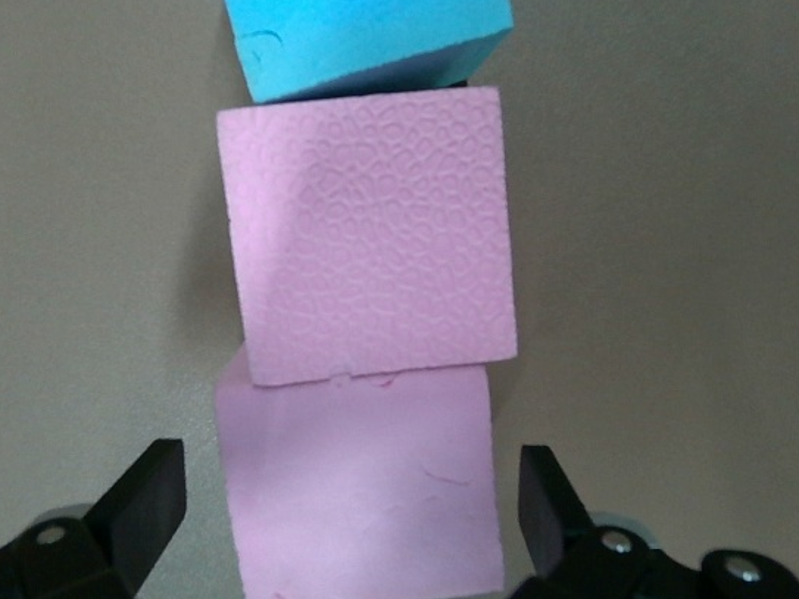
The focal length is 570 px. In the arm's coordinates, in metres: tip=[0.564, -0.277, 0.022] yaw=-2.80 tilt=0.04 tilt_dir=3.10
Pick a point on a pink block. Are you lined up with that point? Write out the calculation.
Pink block: pixel (355, 493)
Going straight down, the gripper lands at: (352, 473)
Offset right in the image ≈ 0.001 m
Offset up in the image ≈ 0.010 m (measured in the arm's xy plane; from this camera angle, the point appears below the landing spot)
Image right, in the arm's axes = (cos(yaw), sin(yaw)) = (cos(-2.80), sin(-2.80)) = (-0.942, -0.335)
Image up, in the arm's axes = (-sin(yaw), cos(yaw)) = (0.335, -0.942)
Move = offset right · image right + offset up · image up = 0.001 · (-0.942, -0.335) + 0.010 · (0.335, -0.942) = (0.002, -0.010) m
New position = tip + move = (0.564, -0.277) + (0.002, -0.010) = (0.566, -0.287) m
Length of the move = √(0.002² + (-0.010)²) = 0.010 m
Lined up (within 0.02 m)? 0.010 < 0.02, so yes
